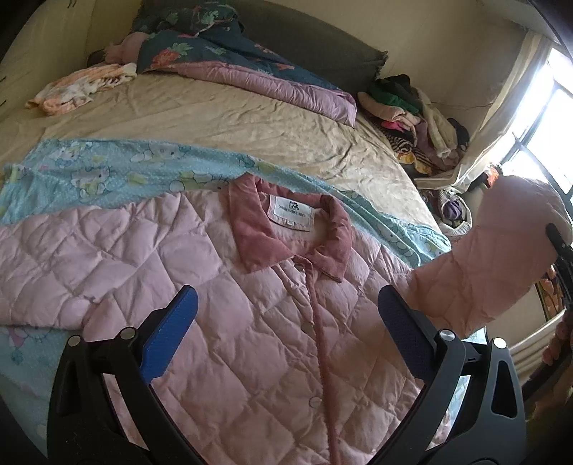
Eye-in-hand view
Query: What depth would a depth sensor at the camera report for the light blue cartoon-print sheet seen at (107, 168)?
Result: 0.305 m
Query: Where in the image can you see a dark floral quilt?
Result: (222, 53)
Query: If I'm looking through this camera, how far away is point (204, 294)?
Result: 0.241 m
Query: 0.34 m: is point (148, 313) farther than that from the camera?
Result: no
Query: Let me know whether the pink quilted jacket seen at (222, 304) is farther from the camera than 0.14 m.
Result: yes
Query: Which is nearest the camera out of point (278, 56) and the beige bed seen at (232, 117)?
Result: the beige bed seen at (232, 117)
